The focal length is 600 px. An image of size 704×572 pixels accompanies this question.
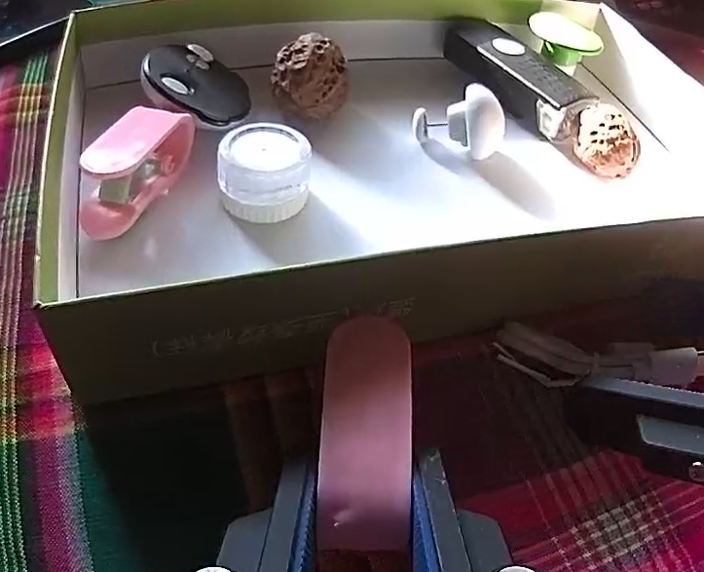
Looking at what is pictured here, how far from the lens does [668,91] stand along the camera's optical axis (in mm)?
265

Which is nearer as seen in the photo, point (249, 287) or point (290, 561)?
point (290, 561)

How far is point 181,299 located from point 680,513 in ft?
0.502

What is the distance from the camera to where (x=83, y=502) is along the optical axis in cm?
14.0

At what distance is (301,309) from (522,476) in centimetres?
7.7

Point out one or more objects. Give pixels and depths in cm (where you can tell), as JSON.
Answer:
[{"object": "small jar", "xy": [263, 169]}, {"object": "black remote", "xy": [194, 85]}, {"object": "white knob", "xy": [462, 120]}, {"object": "green cup", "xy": [565, 38], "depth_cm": 27.3}, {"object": "box", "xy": [203, 333], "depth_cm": 15.0}, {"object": "pink clip", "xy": [132, 169]}]

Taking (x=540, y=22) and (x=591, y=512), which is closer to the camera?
(x=591, y=512)

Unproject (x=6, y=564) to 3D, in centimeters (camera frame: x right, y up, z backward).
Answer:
(-9.1, -7.2, -12.5)

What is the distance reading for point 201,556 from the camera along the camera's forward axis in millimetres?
136

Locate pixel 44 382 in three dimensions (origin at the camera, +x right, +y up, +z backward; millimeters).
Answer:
(-92, -28, -161)

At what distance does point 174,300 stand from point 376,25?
19.7 cm

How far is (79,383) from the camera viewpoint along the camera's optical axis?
0.150 meters

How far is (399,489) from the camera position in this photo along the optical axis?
109mm

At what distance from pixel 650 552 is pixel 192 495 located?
129mm

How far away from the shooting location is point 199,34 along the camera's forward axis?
0.828ft

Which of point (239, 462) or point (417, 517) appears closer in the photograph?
point (417, 517)

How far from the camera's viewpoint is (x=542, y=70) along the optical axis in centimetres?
25.7

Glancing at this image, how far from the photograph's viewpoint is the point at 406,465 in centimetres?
11.3
